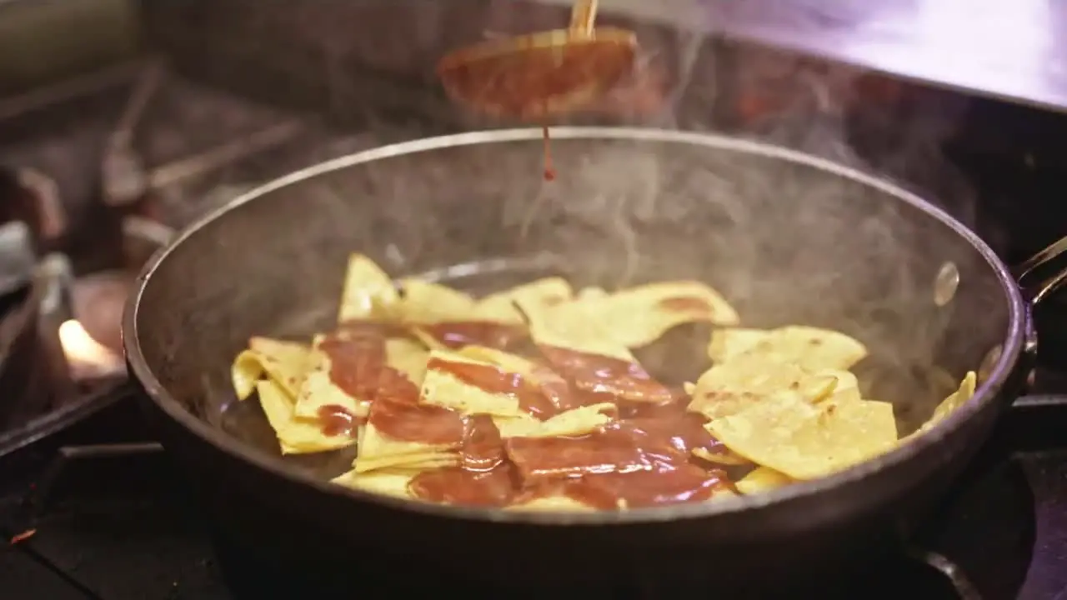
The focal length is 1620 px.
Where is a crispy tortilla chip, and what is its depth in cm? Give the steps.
Location: (808, 435)
Opposite edges: (712, 432), (895, 432)
Size in pixels = 895 − 712 = 183 px
True size ≈ 6.2 cm
Depth = focal length × true size / size in pixels = 1620 × 6.2 / 183 = 54.9 cm
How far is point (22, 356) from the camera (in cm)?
62.6
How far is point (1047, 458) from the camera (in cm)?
56.3
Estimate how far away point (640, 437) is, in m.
0.556
